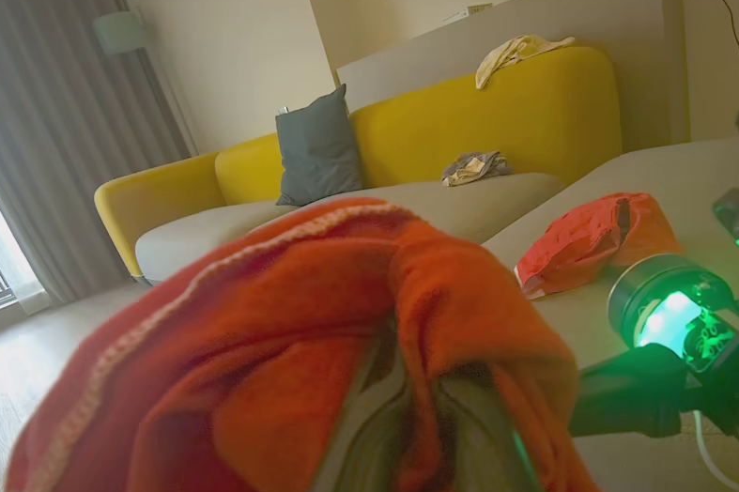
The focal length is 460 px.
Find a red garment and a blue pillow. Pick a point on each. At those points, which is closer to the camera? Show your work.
Red garment: at (612, 231), depth ≈ 53.3 cm
Blue pillow: at (315, 137), depth ≈ 180.2 cm
Depths: 53.3 < 180.2
Answer: red garment
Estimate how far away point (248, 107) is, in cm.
268.0
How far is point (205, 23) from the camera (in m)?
2.55
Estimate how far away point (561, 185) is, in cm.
125.7
